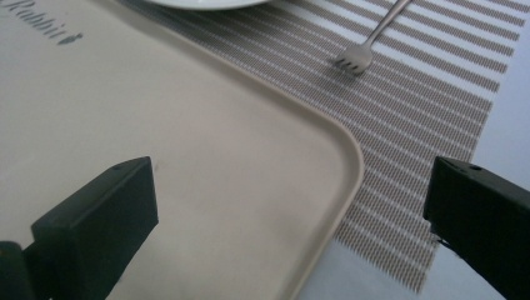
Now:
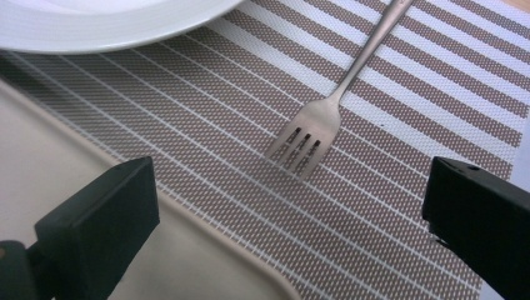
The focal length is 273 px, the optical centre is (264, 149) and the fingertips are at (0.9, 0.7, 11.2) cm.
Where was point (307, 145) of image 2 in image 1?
[349, 68]
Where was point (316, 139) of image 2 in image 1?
[355, 65]
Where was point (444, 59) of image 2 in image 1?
[444, 21]
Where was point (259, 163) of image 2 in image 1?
[319, 78]
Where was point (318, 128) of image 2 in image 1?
[356, 60]
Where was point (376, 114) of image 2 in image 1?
[397, 54]
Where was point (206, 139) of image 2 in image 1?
[285, 66]
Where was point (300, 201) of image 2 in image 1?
[347, 98]
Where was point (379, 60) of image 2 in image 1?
[398, 24]
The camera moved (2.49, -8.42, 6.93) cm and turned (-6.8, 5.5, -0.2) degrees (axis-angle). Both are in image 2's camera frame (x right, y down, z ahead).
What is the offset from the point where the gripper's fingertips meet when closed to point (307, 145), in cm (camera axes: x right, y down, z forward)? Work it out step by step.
In image 1: (349, 68)
Lens distortion: small
With the camera's turn undone = (349, 68) rotated by (6.8, -5.5, 0.2) degrees = (324, 34)
Parallax in y = 34 - 145 = -111 px
Pixels from centre = 34 - 149 = -115 px
Depth = (focal length * move down - pixels from centre * move ahead) / parallax = (273 * (-8.42) - (-115) * 6.93) / (-111) = (-2298.66 - (-796.95)) / (-111) = -1501.71 / (-111) = 13.5 cm
Right of the camera = (x - centre x) * depth / focal length = (307 - 264) * 13.5 / 273 = 2.1 cm
Down from the camera = (y - centre y) * depth / focal length = (145 - 149) * 13.5 / 273 = -0.2 cm
Offset = (right, down, depth) - fingertips = (2.1, -0.2, 13.5) - (0.9, 0.7, 11.2) = (1.2, -0.9, 2.3) cm
Between the fingers? no
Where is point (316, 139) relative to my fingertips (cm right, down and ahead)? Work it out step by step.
In image 1: (355, 65)
Lens distortion: small
With the camera's turn undone = (355, 65) rotated by (6.8, -5.5, 0.2) degrees = (330, 31)
Parallax in y = 31 - 139 = -108 px
Pixels from centre = 31 - 149 = -118 px
Depth = (focal length * move down - pixels from centre * move ahead) / parallax = (273 * (-8.42) - (-118) * 6.93) / (-108) = (-2298.66 - (-817.74)) / (-108) = -1480.92 / (-108) = 13.7 cm
Right of the camera = (x - centre x) * depth / focal length = (316 - 264) * 13.7 / 273 = 2.6 cm
Down from the camera = (y - centre y) * depth / focal length = (139 - 149) * 13.7 / 273 = -0.5 cm
Offset = (right, down, depth) - fingertips = (2.6, -0.5, 13.7) - (0.9, 0.7, 11.2) = (1.7, -1.2, 2.5) cm
Between the fingers? no
